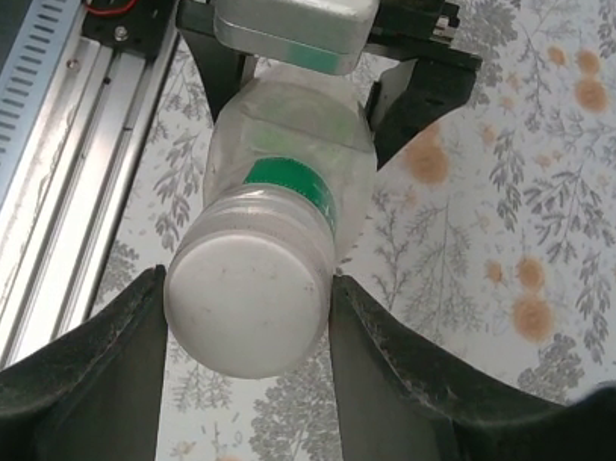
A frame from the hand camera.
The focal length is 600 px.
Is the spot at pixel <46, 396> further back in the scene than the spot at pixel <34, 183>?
no

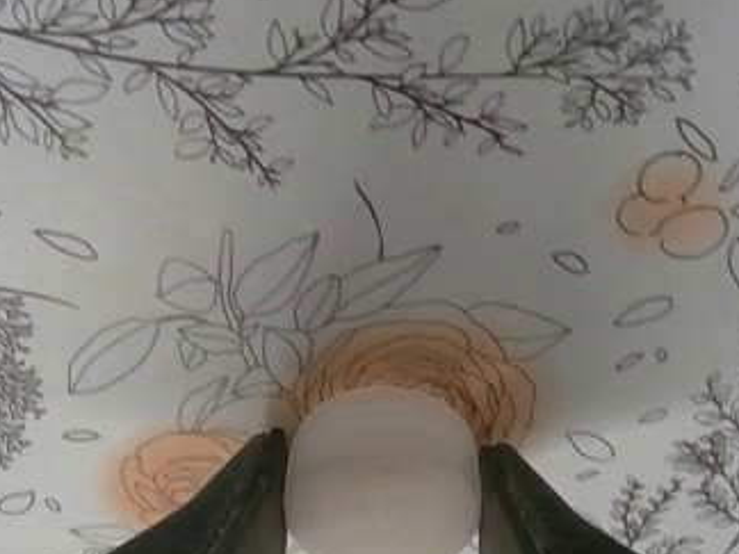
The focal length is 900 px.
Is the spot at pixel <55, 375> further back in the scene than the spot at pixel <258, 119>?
yes

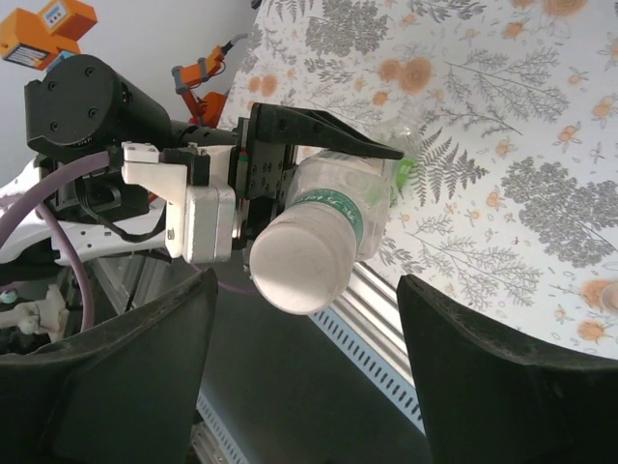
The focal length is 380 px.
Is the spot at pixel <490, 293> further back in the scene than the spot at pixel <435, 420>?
yes

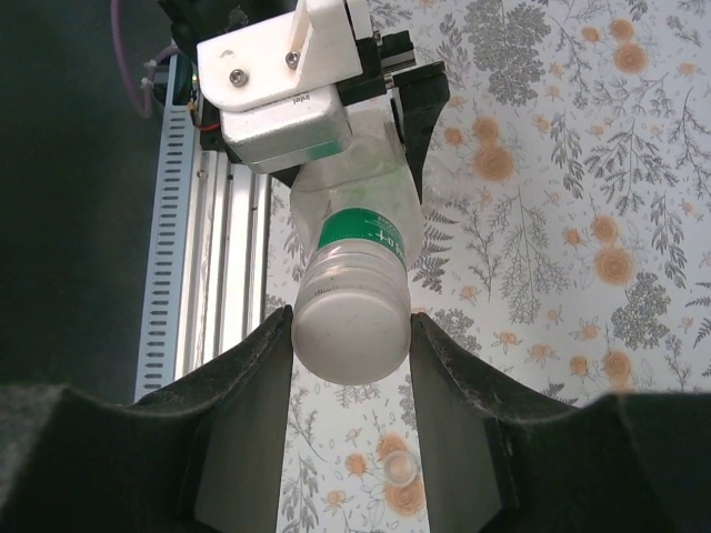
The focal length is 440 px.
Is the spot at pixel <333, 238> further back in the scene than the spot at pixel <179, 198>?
no

